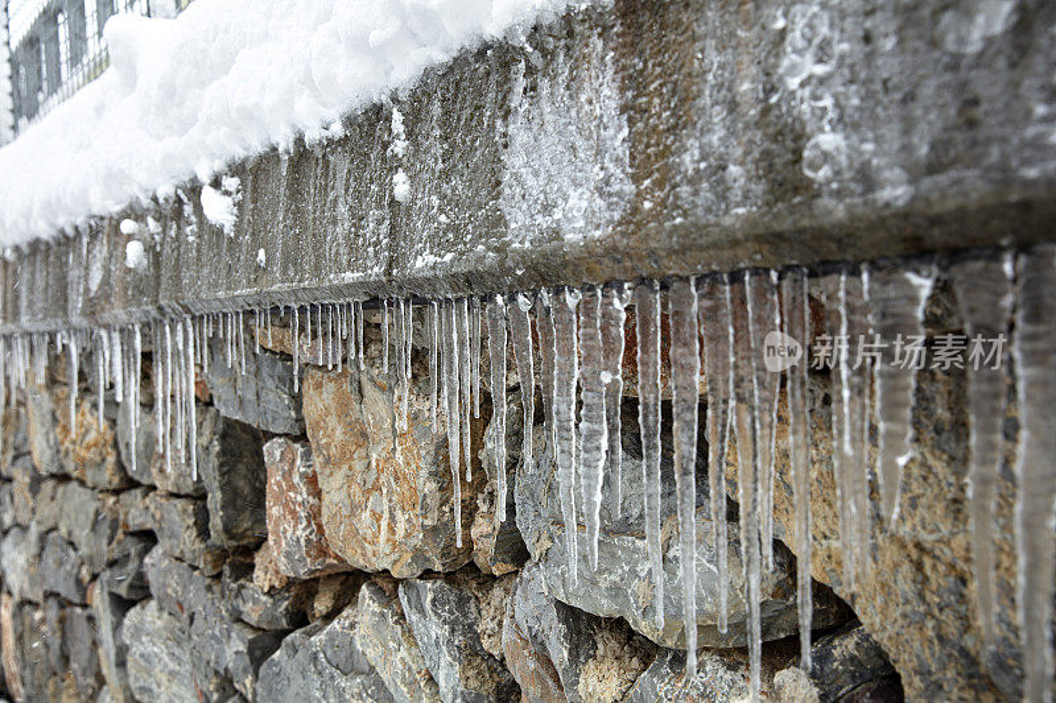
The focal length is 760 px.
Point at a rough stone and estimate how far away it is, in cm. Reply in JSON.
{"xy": [632, 555], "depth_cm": 68.7}
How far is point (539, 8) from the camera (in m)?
0.54
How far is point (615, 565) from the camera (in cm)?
69.7
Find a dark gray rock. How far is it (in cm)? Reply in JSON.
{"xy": [232, 479], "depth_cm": 119.1}
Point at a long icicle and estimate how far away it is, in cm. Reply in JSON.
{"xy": [985, 417], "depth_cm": 41.4}
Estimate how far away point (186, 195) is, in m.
0.96
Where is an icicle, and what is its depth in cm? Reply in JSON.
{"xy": [801, 446], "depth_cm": 49.1}
